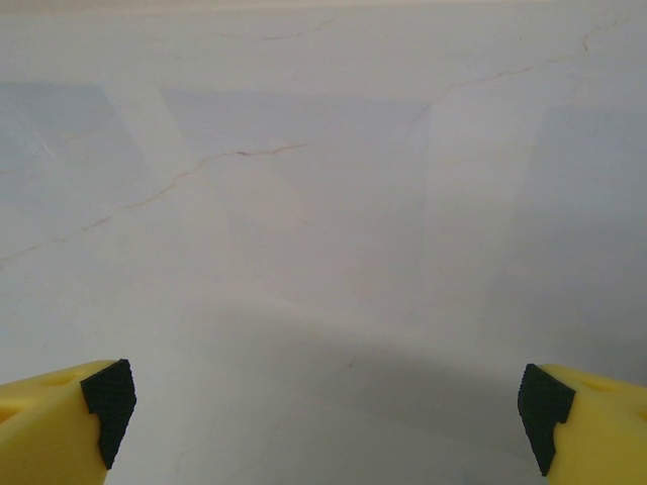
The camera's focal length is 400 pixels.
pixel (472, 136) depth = 9 in
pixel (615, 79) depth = 10 in
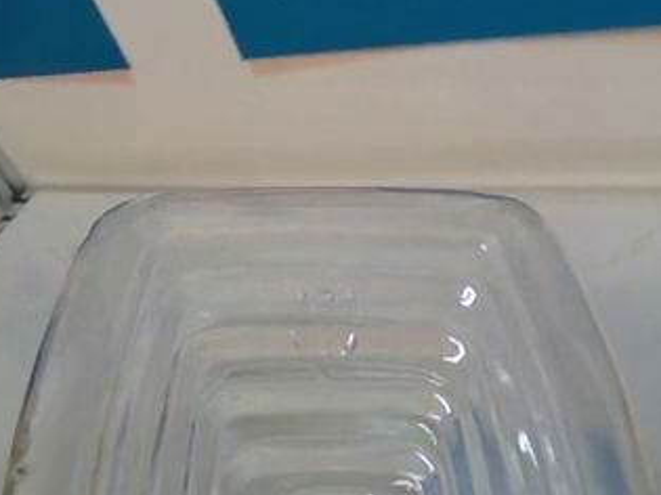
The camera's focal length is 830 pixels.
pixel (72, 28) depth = 30 in
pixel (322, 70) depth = 27 in
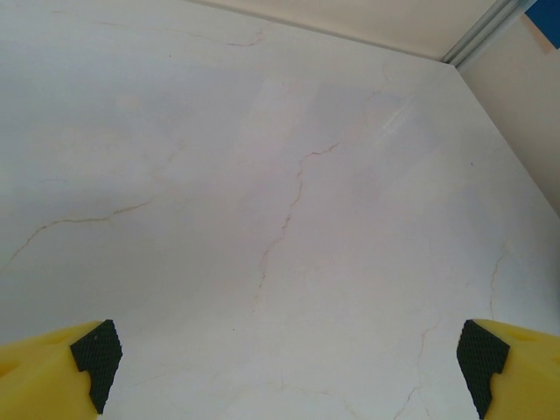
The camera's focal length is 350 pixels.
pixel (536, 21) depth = 24 in
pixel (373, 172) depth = 16 in
